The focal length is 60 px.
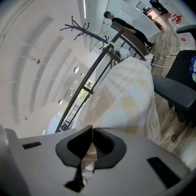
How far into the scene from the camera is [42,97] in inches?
103.00

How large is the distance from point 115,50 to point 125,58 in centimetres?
15.9

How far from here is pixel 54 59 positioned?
2123 millimetres

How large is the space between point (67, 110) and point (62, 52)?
3.234 m

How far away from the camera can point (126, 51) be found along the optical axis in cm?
55.4

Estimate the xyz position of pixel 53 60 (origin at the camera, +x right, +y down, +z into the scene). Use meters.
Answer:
(-2.184, -1.891, 2.088)

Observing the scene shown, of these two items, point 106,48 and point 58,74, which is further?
point 58,74

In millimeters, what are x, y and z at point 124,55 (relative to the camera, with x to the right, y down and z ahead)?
(339, -515, 585)

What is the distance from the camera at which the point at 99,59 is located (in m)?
0.753

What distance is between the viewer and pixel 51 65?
7.108 feet

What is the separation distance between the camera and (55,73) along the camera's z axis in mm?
2688

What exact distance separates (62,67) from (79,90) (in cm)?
328.1

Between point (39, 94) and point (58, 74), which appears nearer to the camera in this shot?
point (39, 94)

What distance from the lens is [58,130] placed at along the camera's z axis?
1017mm

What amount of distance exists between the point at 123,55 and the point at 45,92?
13.555 feet

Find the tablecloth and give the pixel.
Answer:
[129,100]

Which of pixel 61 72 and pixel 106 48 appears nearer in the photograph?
pixel 106 48

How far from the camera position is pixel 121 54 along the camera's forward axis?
618 mm
